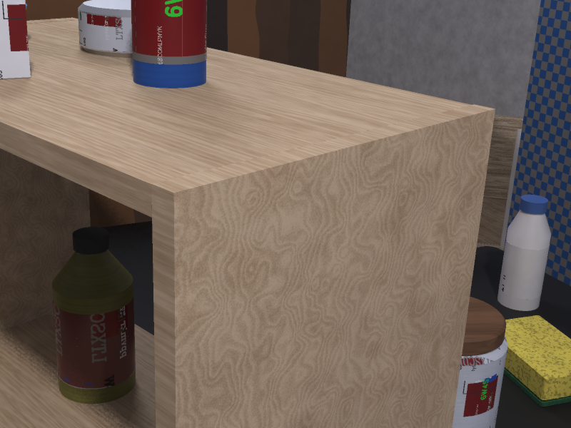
Operator: what depth is the point at (470, 301) at
Robot: 66.2 cm
Operator: How far is the bottle near (94, 322) from me, looking through this camera?
Robot: 67.6 cm
Operator: How far back from the lens is the point at (379, 221)?
Robot: 43.3 cm
Operator: Can you measure the point at (470, 301) to the sponge near (539, 359)?
Robot: 15.5 cm
Operator: distance from camera to the sponge near (539, 359)?
Robot: 76.9 cm
Operator: What's the depth to the point at (463, 402)?
Robot: 61.7 cm
Operator: For this image, determine the depth of the point at (93, 199).
Robot: 119.3 cm
Operator: Now determine: the point at (22, 199) or the point at (268, 19), which is farther from the camera?
Robot: the point at (268, 19)
